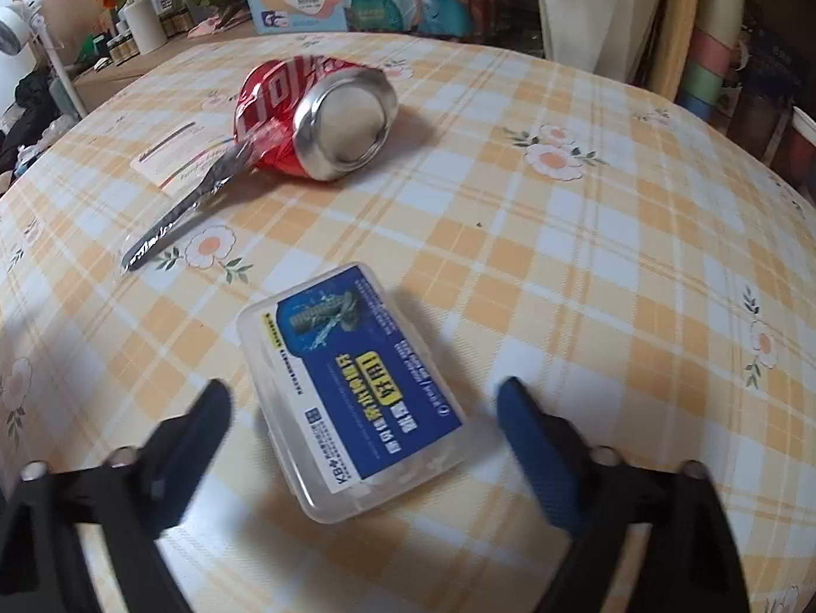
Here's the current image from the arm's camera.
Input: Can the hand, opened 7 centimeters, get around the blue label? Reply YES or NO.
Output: YES.
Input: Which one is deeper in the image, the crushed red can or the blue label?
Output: The crushed red can.
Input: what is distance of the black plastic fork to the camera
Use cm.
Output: 18.9 centimeters.
